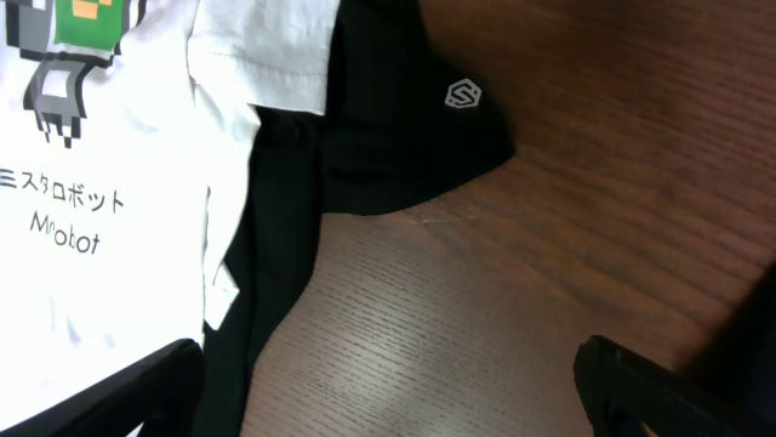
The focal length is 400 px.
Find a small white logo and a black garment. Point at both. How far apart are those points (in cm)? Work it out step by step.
Small white logo: pixel (464, 92), depth ≈ 20.6 cm
Black garment: pixel (365, 159), depth ≈ 21.1 cm
Difference across the image ≈ 6.2 cm
Depth difference = 21.1 - 20.6 = 0.5 cm
Distance = √(difference across the image² + depth difference²) = √(6.2² + 0.5²) = 6.2 cm
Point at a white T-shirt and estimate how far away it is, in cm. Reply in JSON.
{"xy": [130, 123], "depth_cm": 21.7}
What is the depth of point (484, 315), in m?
0.224
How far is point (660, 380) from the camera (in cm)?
7.2
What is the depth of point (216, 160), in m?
0.212
